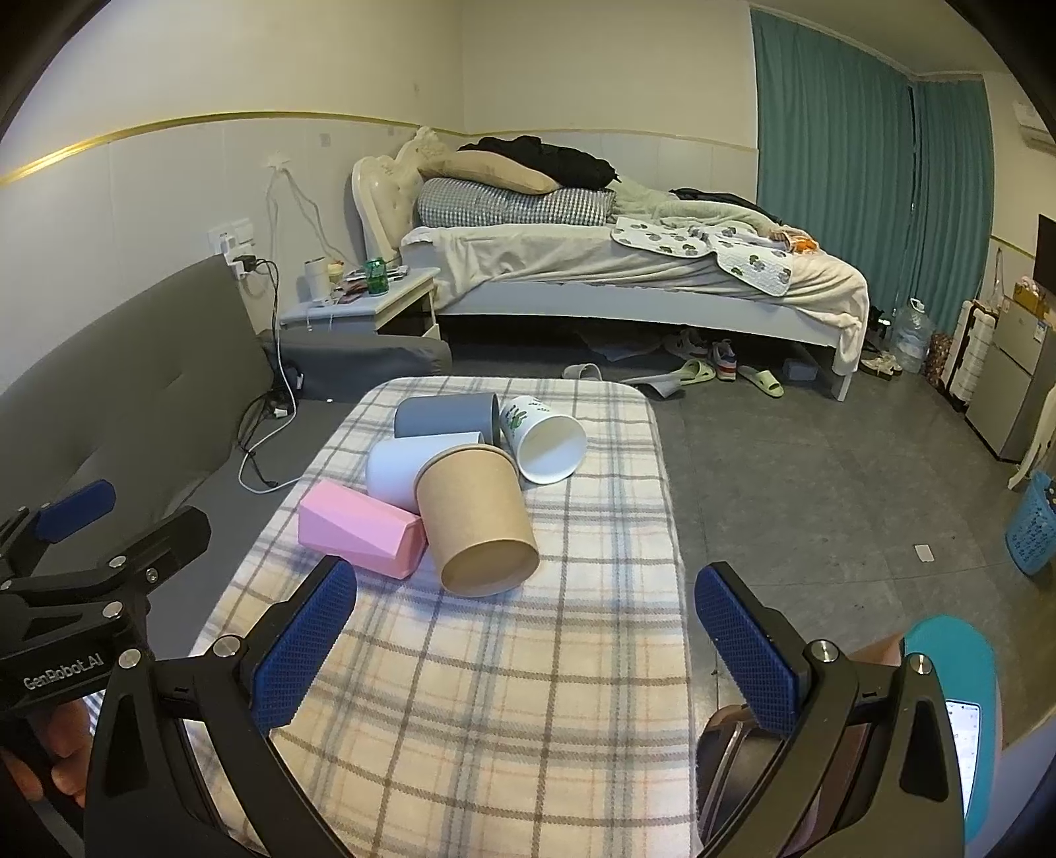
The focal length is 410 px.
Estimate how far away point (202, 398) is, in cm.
72.3
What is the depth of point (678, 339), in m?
1.764
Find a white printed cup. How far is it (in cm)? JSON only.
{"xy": [548, 442], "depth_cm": 38.4}
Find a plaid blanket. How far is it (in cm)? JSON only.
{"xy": [522, 722], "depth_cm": 21.6}
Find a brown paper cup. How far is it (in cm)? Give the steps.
Location: (467, 490)
Opposite edges: (457, 447), (495, 593)
Apparent size = √((495 − 457)² + (593 − 447)²) = 151 px
True size ≈ 11.3 cm
Distance from the camera = focal length × true size / apparent size = 410 × 11.3 / 151 = 30.7 cm
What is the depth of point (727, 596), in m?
0.085
